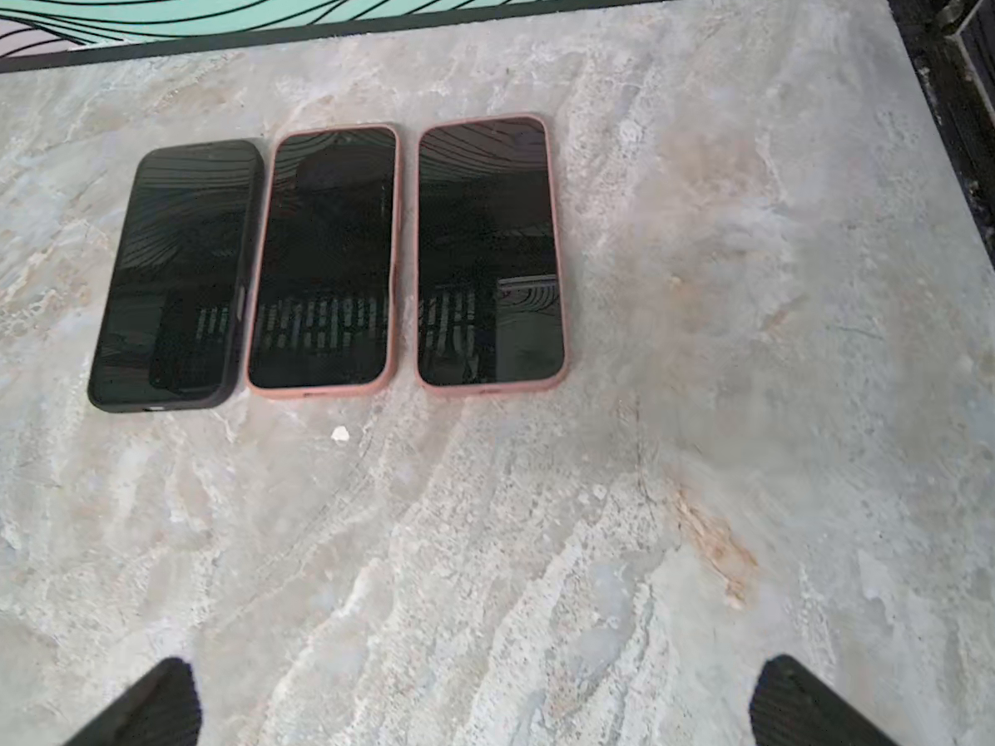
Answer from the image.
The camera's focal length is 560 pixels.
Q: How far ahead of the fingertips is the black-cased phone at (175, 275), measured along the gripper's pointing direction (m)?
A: About 0.227 m.
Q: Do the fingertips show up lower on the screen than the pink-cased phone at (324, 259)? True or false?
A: True.
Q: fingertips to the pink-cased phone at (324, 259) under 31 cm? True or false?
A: true
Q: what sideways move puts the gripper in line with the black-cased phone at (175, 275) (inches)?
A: Roughly 6.1 in to the left for the black-cased phone at (175, 275).
